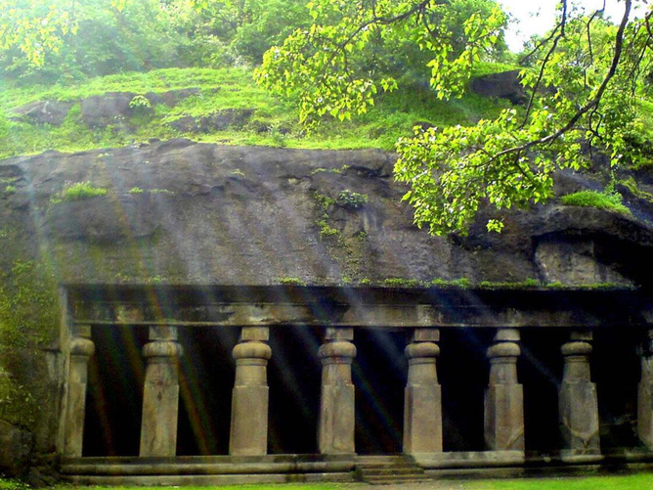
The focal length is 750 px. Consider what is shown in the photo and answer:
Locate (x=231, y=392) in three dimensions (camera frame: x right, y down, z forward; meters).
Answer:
(-1.83, 2.83, 14.40)

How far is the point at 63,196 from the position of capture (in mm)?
11060

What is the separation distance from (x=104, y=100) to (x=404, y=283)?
703 centimetres

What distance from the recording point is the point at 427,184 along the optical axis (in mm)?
9430

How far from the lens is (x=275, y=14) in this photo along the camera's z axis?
1774 centimetres

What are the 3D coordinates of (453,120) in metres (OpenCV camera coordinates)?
(2.43, -2.39, 14.57)

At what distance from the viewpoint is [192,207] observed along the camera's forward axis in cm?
1131

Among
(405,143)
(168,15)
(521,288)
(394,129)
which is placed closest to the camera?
(405,143)

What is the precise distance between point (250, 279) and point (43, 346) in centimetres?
298

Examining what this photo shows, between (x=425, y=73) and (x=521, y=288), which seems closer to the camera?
(x=521, y=288)

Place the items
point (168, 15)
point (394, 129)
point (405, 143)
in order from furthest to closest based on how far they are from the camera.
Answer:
1. point (168, 15)
2. point (394, 129)
3. point (405, 143)

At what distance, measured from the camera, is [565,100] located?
30.7 feet

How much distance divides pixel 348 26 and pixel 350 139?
15.1 feet

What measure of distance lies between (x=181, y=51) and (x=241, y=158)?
941cm

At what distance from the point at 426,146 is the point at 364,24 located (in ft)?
5.67

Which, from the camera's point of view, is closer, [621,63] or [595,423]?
[621,63]

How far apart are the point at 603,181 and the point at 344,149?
4361 mm

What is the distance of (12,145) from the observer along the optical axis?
12891mm

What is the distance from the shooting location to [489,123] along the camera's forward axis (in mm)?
9573

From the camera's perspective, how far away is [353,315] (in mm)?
11639

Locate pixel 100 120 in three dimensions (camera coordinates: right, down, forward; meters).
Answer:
(-4.23, -2.32, 14.00)

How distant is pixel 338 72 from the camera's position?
9544 millimetres

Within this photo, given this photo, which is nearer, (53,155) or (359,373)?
(53,155)
